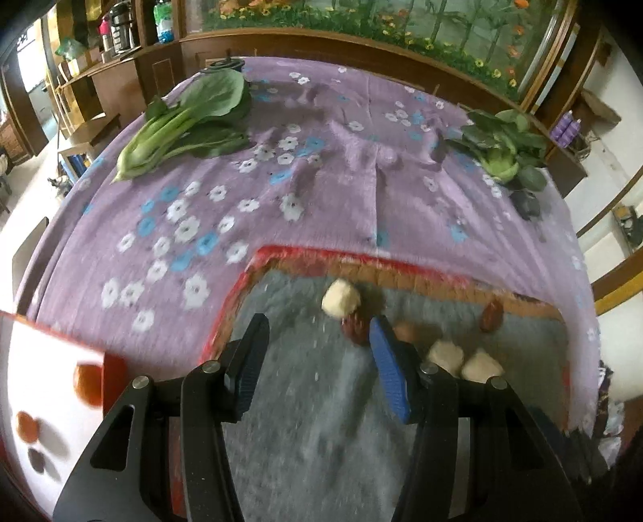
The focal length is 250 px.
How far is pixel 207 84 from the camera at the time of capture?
0.758 feet

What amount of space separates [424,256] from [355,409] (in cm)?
14.3

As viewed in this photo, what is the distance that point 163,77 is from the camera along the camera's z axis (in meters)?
0.832

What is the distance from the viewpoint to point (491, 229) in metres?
0.247

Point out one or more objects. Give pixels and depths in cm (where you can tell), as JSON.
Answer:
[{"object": "dark red date", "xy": [356, 327], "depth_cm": 15.9}, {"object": "red-rimmed white tray", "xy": [115, 376]}, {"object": "grey felt mat", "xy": [306, 422], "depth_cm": 13.9}, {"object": "pale peeled chunk", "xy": [340, 298], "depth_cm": 15.9}, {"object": "purple flowered cloth", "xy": [322, 168], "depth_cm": 25.1}]

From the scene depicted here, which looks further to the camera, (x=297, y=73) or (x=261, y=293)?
(x=297, y=73)

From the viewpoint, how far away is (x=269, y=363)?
15.5 cm

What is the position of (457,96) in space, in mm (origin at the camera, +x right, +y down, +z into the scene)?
(675, -804, 863)

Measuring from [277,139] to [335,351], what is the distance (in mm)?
242

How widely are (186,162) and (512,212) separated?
17.57 inches

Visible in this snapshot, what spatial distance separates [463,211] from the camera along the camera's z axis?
0.255 meters

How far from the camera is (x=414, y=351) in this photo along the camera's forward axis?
8.8 centimetres

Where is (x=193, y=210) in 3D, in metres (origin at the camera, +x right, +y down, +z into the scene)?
(-0.119, -0.049, 0.210)

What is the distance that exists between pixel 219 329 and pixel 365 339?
10.2 centimetres

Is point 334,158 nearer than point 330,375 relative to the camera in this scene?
No

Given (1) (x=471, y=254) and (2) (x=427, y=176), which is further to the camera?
(2) (x=427, y=176)

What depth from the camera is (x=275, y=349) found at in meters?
0.160

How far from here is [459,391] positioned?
0.066 metres
